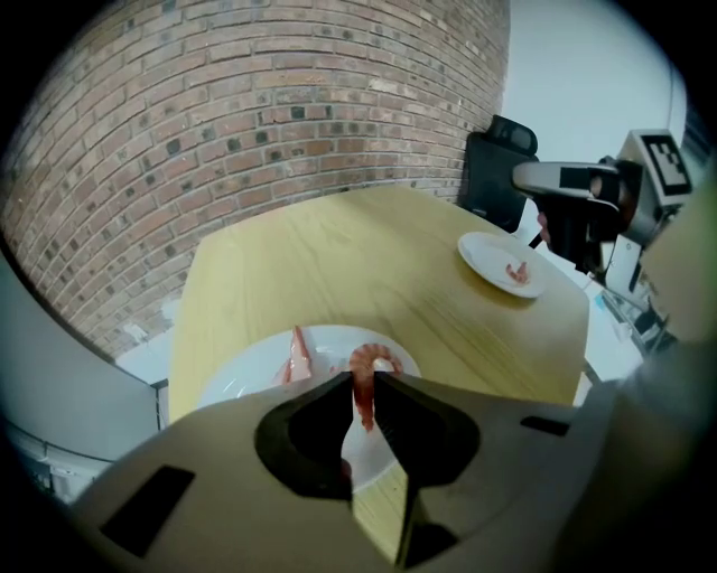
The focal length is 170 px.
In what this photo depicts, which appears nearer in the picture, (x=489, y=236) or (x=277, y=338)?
(x=277, y=338)

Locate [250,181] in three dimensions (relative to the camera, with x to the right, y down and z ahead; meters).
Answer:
(-0.350, -0.342, 0.427)

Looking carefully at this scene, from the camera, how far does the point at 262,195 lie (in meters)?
0.477

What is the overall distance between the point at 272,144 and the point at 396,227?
1.569ft

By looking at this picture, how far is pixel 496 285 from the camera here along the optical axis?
0.578ft

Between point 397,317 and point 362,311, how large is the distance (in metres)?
0.036

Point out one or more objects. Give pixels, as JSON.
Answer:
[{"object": "brick wall", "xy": [257, 124]}]

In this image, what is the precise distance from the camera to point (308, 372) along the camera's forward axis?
124 millimetres

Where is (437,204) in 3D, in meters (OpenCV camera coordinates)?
(0.199, -0.220, 0.388)

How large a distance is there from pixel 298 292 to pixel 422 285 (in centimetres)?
14.8

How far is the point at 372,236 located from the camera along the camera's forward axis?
272 mm

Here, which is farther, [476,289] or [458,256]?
[458,256]

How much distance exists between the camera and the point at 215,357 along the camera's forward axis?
0.134 m

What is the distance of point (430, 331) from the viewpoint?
6.09 inches

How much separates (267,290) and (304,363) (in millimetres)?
115

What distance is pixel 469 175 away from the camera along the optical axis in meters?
0.773

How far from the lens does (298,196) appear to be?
546 millimetres

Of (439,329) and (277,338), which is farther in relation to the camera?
(439,329)
